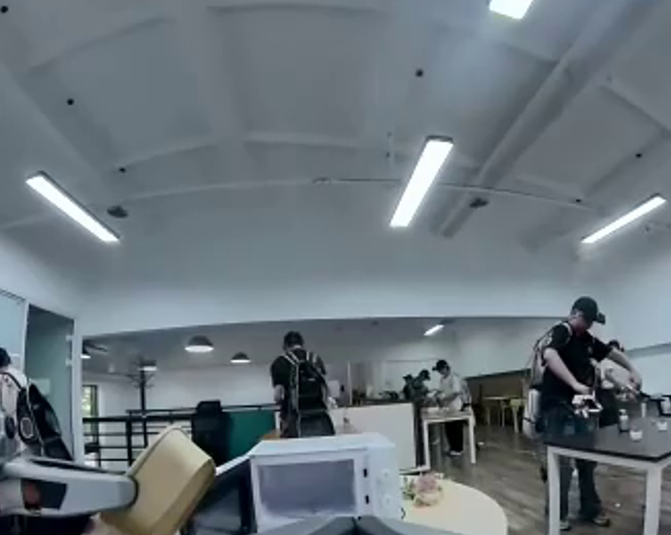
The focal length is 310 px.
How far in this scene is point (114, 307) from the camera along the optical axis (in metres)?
4.099

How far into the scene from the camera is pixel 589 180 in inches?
134.78

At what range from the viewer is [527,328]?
5.595m

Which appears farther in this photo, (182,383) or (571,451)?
(182,383)

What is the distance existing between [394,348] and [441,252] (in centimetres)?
235.5

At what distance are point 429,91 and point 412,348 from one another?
4.689 meters

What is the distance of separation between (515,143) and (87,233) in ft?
18.317

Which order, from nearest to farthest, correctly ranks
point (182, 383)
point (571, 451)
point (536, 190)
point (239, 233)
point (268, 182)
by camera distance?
point (571, 451)
point (268, 182)
point (536, 190)
point (239, 233)
point (182, 383)

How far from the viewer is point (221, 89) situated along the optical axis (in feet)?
9.282

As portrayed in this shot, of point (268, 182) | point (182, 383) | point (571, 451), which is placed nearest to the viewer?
point (571, 451)

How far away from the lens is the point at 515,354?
554.7cm

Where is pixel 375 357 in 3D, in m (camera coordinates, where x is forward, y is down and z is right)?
(5.850, 1.722, 0.781)

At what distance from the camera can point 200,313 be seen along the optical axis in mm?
4130

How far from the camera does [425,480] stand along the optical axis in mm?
919

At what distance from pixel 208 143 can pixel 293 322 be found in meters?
2.436

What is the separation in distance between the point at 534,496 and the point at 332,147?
4364 mm

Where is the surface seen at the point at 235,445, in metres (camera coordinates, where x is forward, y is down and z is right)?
(3.374, 2.154, -1.311)

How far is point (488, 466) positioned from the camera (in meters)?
3.558

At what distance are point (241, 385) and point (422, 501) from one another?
213.85 inches

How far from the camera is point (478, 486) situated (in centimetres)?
274.6

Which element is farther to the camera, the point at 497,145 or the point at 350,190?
the point at 350,190

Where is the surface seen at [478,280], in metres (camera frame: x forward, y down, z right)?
(4.605, 0.128, 2.207)

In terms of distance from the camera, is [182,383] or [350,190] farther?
[182,383]
